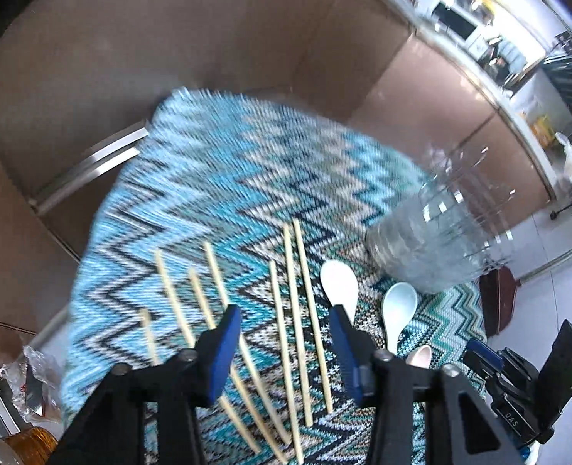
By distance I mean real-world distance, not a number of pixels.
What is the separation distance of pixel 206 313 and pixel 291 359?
0.083 m

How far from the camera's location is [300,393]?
0.170 metres

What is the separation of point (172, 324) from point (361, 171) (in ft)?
1.035

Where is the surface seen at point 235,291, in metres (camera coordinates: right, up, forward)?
(-0.044, -0.050, 0.197)

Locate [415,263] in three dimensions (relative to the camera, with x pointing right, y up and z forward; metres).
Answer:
(0.138, -0.031, 0.224)

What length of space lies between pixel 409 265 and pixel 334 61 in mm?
580

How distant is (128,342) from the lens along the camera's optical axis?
0.142m

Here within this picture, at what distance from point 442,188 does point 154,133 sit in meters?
0.327

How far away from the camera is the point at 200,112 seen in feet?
0.927

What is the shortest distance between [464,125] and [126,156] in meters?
1.099

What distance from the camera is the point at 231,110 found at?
30.3 centimetres

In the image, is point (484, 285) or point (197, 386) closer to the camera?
point (197, 386)

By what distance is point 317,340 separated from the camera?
198 mm

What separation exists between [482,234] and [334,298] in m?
0.171

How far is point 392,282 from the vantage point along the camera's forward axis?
26.4cm

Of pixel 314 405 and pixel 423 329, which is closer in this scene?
pixel 314 405

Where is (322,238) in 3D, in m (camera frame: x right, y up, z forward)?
(0.039, -0.006, 0.254)

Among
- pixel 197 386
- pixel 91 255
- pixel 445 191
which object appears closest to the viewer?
pixel 197 386

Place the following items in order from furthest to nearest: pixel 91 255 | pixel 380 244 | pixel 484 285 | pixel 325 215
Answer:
1. pixel 484 285
2. pixel 325 215
3. pixel 380 244
4. pixel 91 255

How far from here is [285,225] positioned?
0.802 ft

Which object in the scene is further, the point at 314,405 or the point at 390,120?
the point at 390,120

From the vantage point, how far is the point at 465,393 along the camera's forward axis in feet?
0.156

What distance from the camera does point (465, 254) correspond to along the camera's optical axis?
18.9 cm
